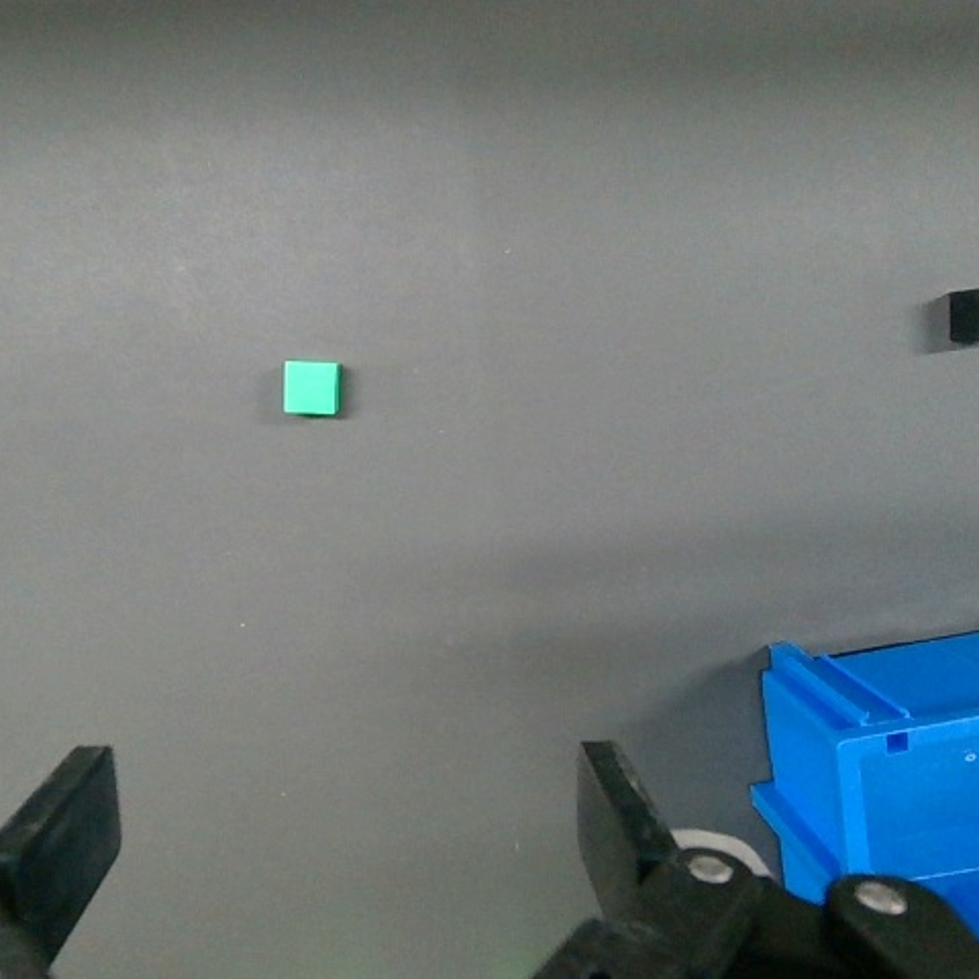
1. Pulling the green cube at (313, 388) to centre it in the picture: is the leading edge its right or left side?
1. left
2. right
2. right
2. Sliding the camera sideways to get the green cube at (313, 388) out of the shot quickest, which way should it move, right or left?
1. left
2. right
2. right
